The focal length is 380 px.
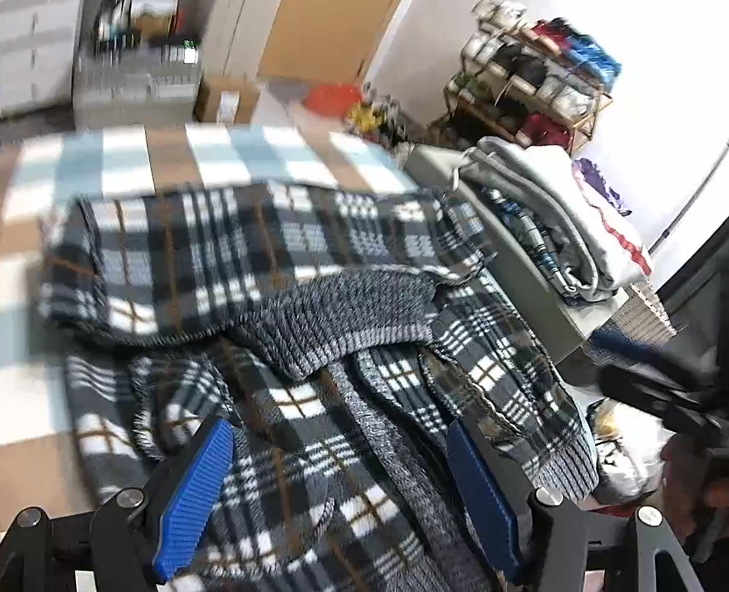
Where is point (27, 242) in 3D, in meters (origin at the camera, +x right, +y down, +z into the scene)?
(-0.338, -0.065, 0.264)

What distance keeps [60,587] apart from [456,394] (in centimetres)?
33.2

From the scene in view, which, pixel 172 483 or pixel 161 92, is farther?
pixel 161 92

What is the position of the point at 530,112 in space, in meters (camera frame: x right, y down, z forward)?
(0.662, -0.728, 1.248)

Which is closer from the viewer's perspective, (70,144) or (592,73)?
(70,144)

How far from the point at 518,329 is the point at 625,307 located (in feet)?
2.588

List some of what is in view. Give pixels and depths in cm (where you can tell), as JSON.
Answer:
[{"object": "checked table cover", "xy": [32, 196], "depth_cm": 29.7}, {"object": "plaid garment", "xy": [276, 301]}]

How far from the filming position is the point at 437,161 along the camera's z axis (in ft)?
2.234

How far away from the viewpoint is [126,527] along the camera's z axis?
0.182ft

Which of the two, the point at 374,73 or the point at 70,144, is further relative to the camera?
the point at 374,73

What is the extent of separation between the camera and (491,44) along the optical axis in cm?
131.6

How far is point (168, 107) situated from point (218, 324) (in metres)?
1.308

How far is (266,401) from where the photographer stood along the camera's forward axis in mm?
248

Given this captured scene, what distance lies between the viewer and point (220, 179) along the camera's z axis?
1.539 feet

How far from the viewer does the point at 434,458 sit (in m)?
0.273

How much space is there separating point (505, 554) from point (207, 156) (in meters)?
0.568

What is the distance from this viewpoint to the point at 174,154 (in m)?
0.466

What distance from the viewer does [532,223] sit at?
0.551 m
